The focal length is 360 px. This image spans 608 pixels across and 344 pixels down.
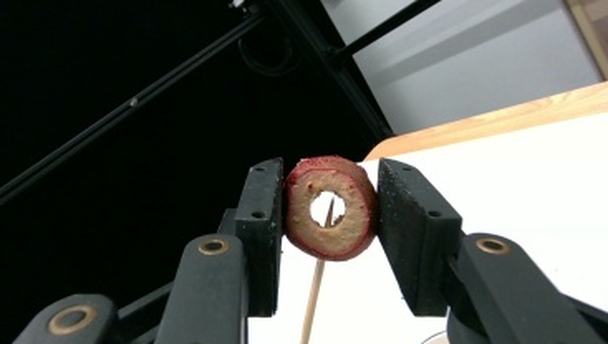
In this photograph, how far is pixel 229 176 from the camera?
1318 mm

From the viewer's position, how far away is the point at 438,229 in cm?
7.1

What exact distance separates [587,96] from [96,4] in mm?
1303

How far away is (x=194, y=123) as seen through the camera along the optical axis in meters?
1.266

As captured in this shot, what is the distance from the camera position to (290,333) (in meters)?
0.351

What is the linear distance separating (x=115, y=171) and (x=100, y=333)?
120.6 cm

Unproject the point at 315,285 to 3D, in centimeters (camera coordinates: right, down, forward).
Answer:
(1.2, 11.9, 37.9)

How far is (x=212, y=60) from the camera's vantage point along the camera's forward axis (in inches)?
52.10

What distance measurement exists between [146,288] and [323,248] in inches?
47.56

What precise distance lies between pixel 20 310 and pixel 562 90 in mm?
1901

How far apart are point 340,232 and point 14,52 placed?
1288mm

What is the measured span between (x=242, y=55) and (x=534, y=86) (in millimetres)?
1134

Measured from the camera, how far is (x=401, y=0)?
145.8 centimetres

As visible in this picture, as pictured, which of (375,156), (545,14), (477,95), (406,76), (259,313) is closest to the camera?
(259,313)

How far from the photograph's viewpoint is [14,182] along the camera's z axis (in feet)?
3.168

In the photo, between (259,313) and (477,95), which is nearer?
(259,313)

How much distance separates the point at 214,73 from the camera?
132.2 centimetres

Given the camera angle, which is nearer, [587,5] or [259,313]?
[259,313]

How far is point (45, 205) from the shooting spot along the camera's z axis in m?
1.016

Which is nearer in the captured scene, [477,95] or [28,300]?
[28,300]

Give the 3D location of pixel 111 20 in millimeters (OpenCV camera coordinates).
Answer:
(-625, -493, 1148)

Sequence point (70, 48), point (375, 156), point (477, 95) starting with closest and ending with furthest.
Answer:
point (375, 156), point (70, 48), point (477, 95)

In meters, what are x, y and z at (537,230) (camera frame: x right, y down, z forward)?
(0.168, 0.042, 0.261)
